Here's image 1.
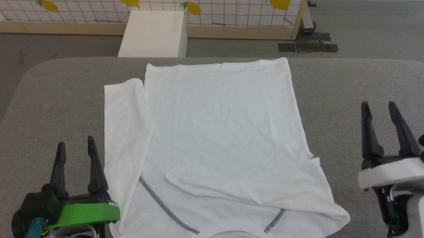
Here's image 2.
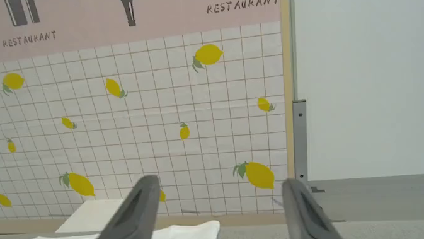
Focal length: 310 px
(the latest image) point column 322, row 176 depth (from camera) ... 107.1 cm
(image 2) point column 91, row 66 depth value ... 89.6 cm
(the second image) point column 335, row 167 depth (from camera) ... 105.6 cm
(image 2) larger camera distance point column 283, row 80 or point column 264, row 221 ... point column 264, row 221
